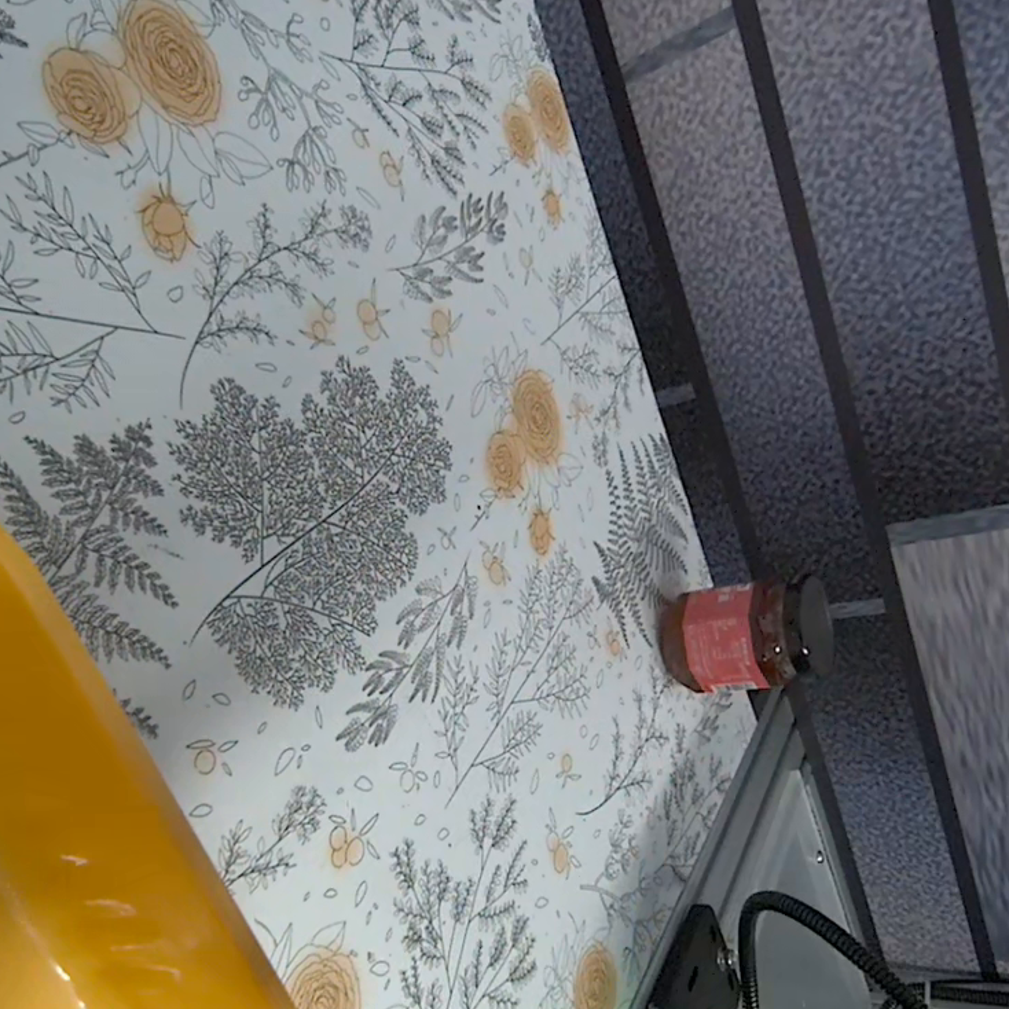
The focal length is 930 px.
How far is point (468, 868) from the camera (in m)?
0.385
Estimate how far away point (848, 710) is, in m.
0.684
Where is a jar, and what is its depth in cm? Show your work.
Location: (745, 633)
Edges: (660, 650), (831, 624)
Apparent span = sqrt((831 - 660)**2 + (650 - 624)**2) = 173 px
Physical span ~ 9.3 cm
Distance = focal length * physical span / apparent span = 930 * 9.3 / 173 = 50.0 cm
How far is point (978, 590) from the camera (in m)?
0.596
